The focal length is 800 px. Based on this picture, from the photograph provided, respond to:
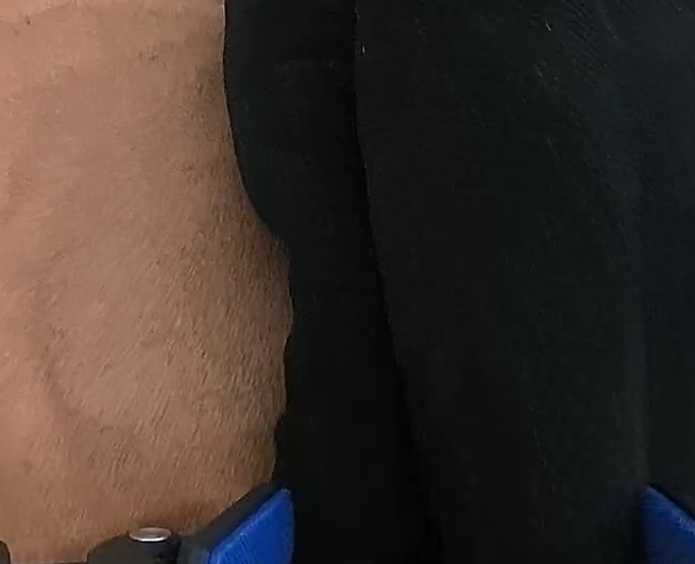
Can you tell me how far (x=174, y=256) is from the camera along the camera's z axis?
7.96 inches

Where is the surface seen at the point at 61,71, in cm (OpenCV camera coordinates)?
(-8.6, -6.2, 22.0)

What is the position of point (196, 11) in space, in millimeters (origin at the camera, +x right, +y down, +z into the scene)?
(-54, -93, 262)

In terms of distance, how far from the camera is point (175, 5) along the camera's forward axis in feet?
0.852

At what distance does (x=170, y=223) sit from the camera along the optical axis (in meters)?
0.208

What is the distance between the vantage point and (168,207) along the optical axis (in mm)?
211

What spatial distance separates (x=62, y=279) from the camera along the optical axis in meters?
0.184

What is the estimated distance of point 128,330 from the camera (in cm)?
18.4

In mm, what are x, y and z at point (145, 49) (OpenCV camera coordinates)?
(-66, -73, 241)

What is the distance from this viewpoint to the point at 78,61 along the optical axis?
225 millimetres

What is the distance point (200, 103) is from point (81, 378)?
10.2 cm

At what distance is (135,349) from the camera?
182mm

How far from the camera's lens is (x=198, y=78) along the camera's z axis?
0.804 ft
